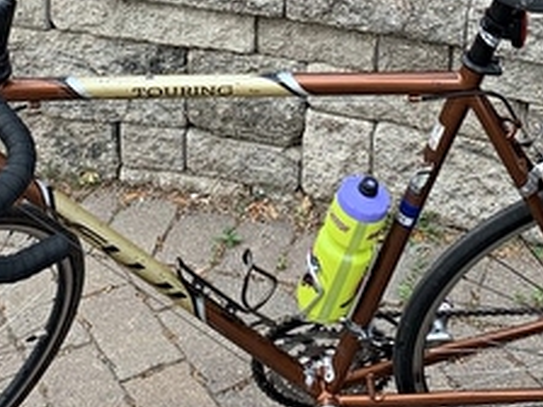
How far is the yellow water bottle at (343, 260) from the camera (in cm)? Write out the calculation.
Edge pixels: (373, 178), (313, 323)
Physical span ≈ 30.5 cm
Apparent span = √((373 − 313)² + (323 − 178)²) = 157 px
Focal length ≈ 1280 px
Depth = focal length × physical span / apparent span = 1280 × 30.5 / 157 = 248.7 cm
